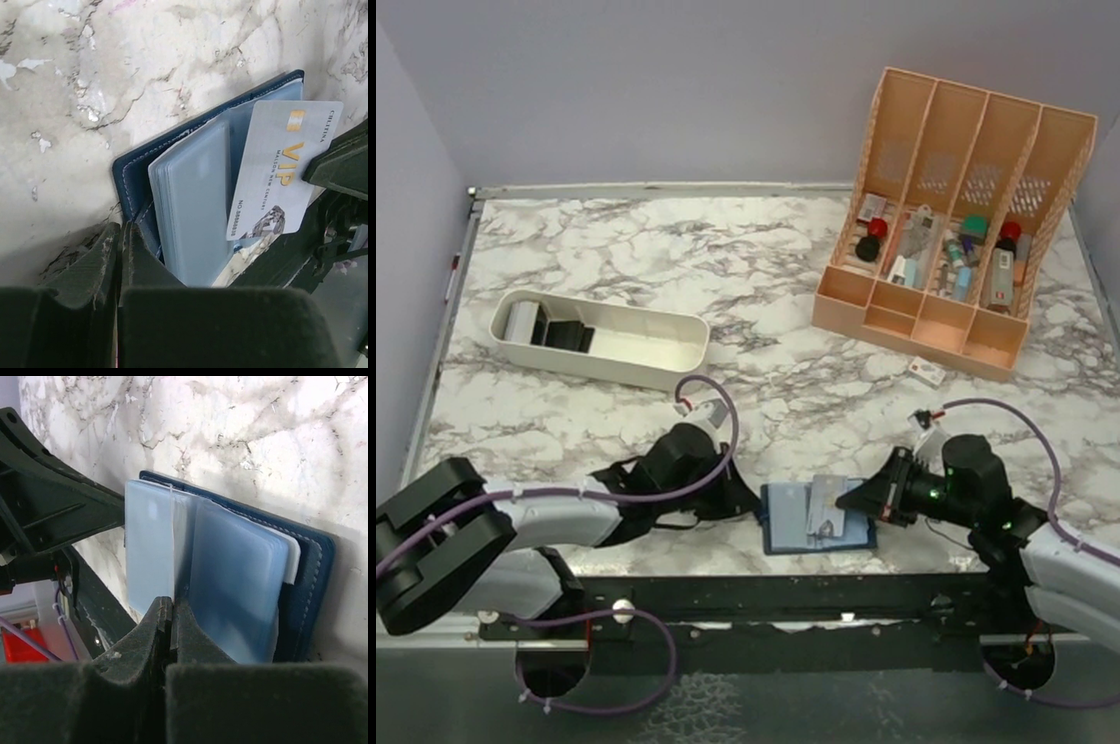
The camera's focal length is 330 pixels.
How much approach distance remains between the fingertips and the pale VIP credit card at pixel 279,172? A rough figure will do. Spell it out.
five centimetres
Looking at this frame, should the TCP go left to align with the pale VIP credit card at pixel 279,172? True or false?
false
